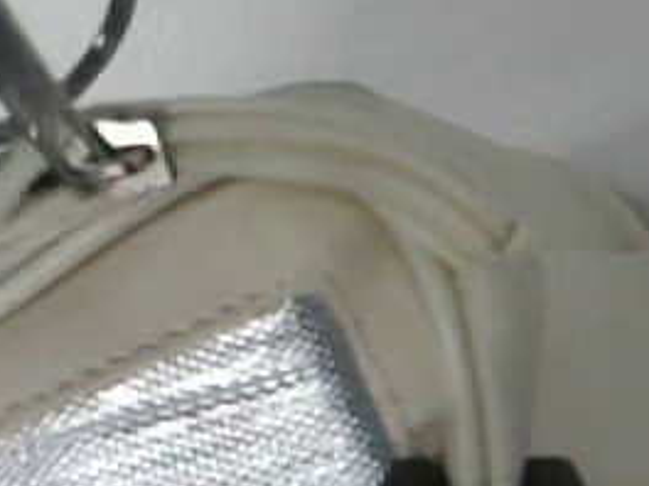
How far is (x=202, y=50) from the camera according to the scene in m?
0.28

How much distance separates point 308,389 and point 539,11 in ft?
0.45

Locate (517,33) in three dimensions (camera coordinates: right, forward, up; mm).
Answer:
(41, 257, 45)

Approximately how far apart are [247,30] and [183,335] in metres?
0.14

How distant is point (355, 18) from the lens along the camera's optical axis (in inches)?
10.67

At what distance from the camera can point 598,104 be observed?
0.25 m

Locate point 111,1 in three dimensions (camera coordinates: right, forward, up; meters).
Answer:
(-0.048, 0.293, 0.056)

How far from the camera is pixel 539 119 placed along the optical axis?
25.5 centimetres

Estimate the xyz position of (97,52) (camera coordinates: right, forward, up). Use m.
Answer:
(-0.052, 0.293, 0.044)

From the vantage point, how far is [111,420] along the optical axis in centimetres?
15.6

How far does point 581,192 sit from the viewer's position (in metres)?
0.25

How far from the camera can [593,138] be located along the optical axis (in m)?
0.25

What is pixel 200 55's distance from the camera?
0.936 feet

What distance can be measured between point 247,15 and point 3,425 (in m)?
0.14

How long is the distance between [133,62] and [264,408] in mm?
161

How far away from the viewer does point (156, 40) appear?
0.29 meters
